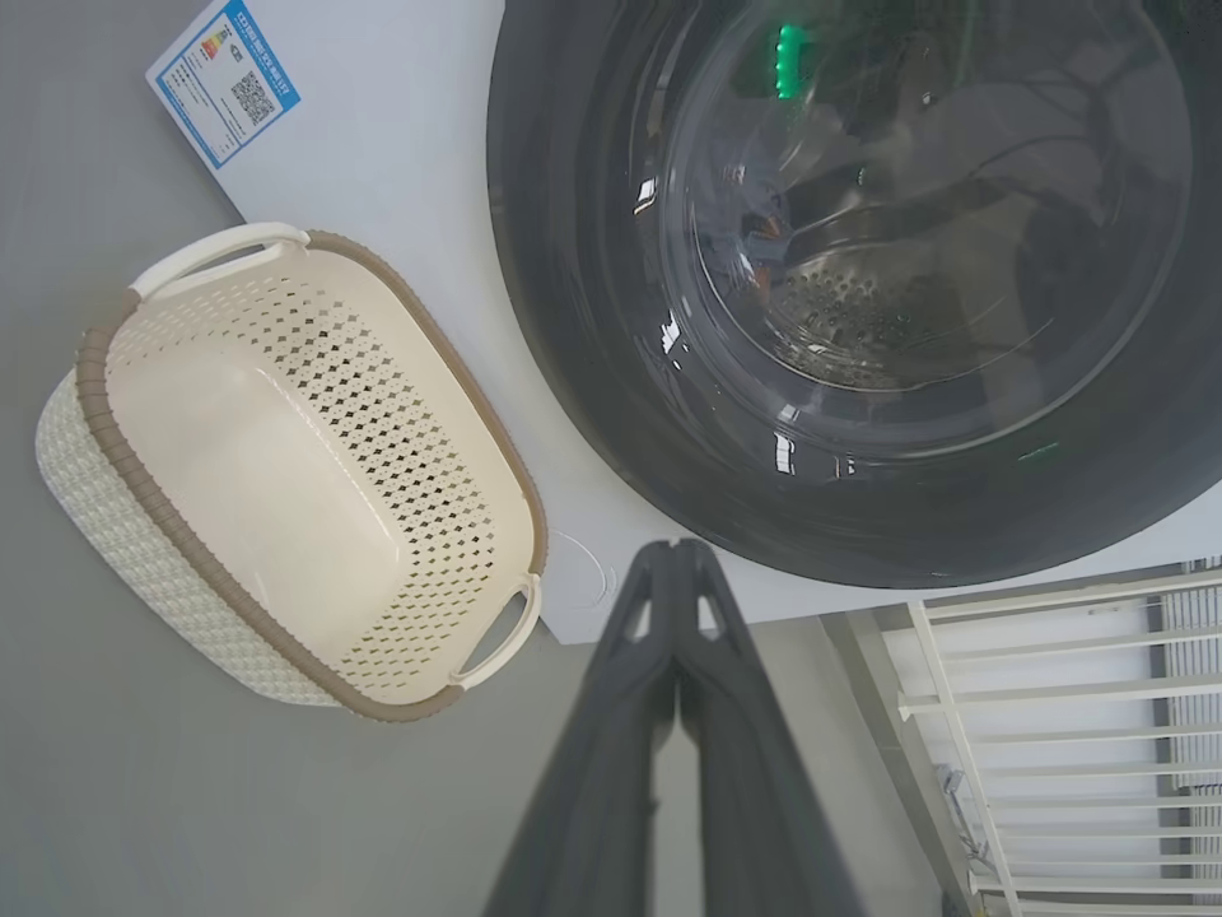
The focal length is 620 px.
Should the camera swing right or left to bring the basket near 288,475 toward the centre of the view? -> Left.
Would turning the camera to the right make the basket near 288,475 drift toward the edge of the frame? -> Yes.
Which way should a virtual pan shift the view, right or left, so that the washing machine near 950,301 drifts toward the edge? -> Left.
